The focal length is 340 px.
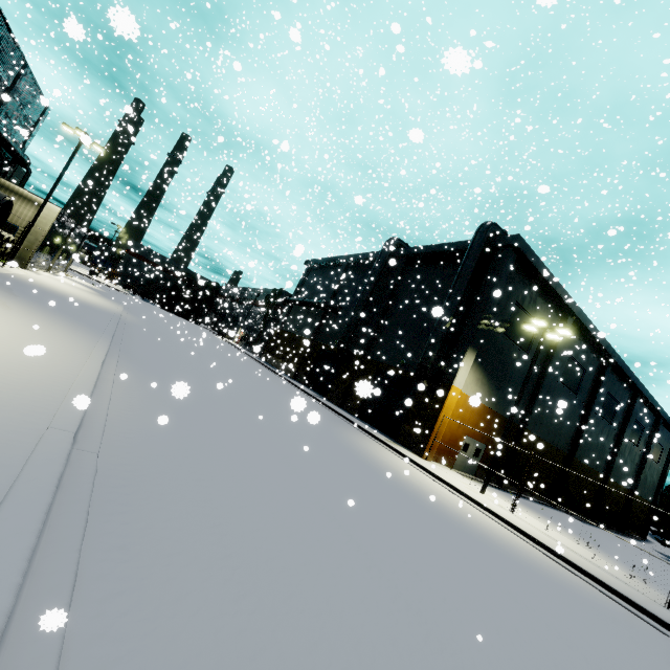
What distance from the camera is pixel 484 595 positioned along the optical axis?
656cm

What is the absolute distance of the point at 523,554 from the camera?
10.9 metres

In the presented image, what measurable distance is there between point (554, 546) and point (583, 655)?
8.26 meters

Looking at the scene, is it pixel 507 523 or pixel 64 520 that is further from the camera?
pixel 507 523

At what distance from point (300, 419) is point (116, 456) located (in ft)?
37.5

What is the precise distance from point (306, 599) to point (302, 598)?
0.06 m

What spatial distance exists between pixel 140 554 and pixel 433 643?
12.7ft

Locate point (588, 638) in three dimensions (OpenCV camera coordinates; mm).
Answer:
(5180, 6184, 6836)

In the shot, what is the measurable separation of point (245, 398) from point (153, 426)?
7.98 metres

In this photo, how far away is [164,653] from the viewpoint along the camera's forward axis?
274cm

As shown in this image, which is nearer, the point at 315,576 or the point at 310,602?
the point at 310,602

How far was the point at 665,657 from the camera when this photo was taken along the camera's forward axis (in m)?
7.70

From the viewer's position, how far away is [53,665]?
2.25 meters

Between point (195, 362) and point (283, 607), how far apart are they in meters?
16.5

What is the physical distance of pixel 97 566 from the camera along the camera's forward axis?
10.6ft

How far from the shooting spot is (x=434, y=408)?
2150 cm

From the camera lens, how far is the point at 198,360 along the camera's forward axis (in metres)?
19.9

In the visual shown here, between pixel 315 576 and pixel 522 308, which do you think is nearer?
pixel 315 576

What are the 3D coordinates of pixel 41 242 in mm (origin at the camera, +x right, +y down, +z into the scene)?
(-21010, -6629, 23969)

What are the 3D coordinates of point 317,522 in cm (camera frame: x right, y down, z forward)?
(-32, 353, 630)

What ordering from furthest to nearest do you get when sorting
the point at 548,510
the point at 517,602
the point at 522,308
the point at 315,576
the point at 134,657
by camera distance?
the point at 548,510, the point at 522,308, the point at 517,602, the point at 315,576, the point at 134,657

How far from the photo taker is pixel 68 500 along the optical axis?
378 centimetres

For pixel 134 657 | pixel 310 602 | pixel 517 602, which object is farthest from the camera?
pixel 517 602
